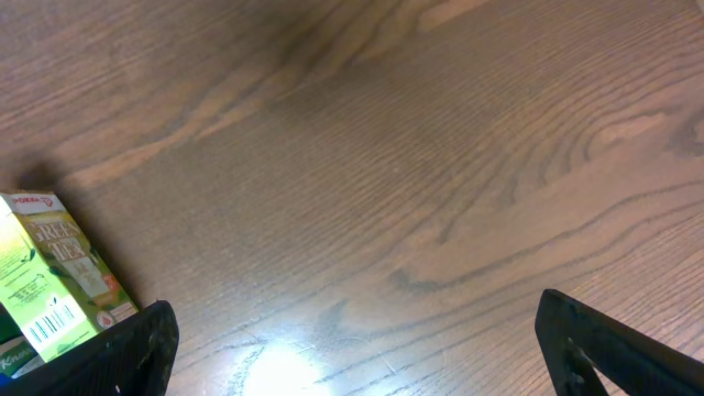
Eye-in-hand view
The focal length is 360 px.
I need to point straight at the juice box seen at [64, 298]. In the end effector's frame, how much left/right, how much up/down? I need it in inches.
7.5 inches to the left, then 3.5 inches down.
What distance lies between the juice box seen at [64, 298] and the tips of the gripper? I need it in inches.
9.4 inches.
